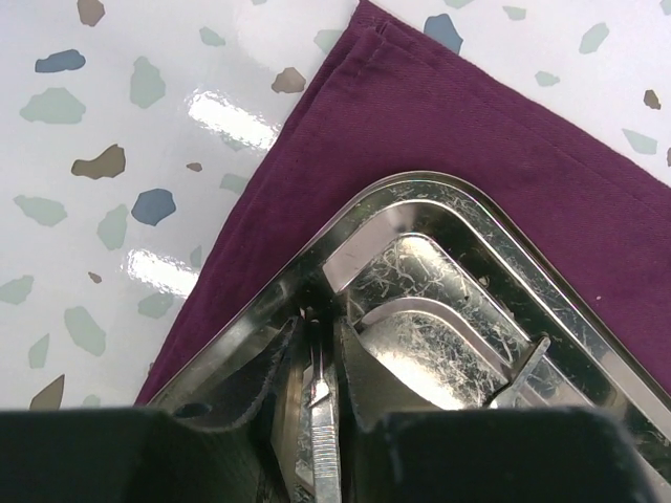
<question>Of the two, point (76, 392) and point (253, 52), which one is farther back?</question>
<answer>Point (76, 392).</answer>
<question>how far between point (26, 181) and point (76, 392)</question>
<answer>81 mm.</answer>
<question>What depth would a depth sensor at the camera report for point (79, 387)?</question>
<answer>156 mm.</answer>
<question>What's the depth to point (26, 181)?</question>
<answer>140 mm.</answer>
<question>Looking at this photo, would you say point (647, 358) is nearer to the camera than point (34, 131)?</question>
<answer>No.</answer>
